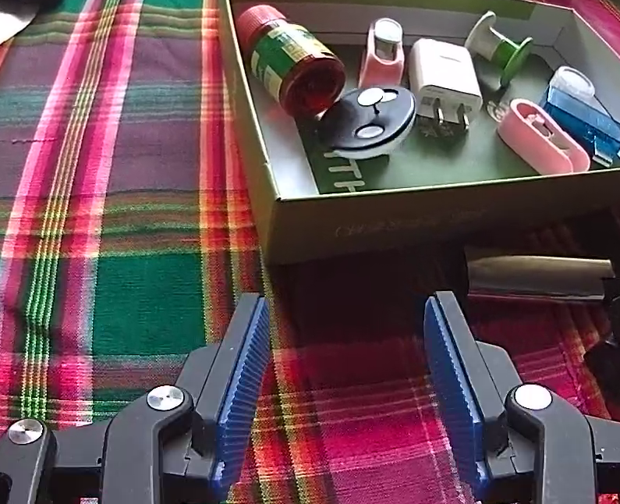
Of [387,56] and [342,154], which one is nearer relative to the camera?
[342,154]

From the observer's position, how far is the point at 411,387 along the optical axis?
0.150 meters

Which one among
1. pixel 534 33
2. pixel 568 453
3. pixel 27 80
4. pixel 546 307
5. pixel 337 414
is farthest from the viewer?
pixel 534 33

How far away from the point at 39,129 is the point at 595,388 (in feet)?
0.827

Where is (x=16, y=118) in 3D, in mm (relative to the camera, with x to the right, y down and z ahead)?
(-135, -55, 183)

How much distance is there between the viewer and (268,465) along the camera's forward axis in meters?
0.130

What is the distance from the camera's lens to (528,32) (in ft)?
0.909

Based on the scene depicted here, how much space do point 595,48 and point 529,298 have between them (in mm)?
204

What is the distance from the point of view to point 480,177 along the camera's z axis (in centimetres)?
20.5

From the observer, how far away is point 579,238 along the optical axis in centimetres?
19.7

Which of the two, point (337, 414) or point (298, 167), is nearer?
point (337, 414)

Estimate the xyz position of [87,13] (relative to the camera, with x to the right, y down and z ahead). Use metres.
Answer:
(-0.132, -0.132, 0.233)

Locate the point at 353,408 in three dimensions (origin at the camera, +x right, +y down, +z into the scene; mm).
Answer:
(13, 49, 144)

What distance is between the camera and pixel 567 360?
162 mm

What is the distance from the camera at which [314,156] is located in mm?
195

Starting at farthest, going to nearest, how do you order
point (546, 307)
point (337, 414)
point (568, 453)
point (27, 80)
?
1. point (27, 80)
2. point (546, 307)
3. point (337, 414)
4. point (568, 453)

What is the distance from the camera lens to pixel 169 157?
18.5cm

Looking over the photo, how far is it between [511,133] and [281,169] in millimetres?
116

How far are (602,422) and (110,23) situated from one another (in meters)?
0.272

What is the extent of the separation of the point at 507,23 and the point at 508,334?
212 mm

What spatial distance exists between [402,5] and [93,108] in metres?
0.175

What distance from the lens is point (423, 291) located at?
171 mm

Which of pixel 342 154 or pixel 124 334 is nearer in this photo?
pixel 124 334
